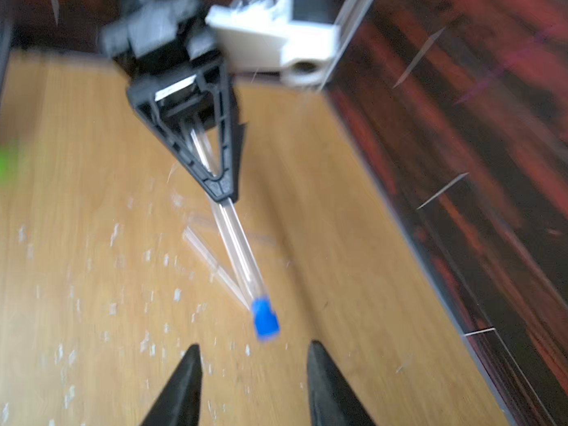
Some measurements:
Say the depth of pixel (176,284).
Looks like 37.1 cm.
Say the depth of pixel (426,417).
Looks like 43.4 cm.
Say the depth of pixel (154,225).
Looks like 39.8 cm.
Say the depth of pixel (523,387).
Looks like 49.2 cm.
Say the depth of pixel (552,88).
Looks like 41.9 cm.
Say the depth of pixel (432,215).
Looks like 58.2 cm.
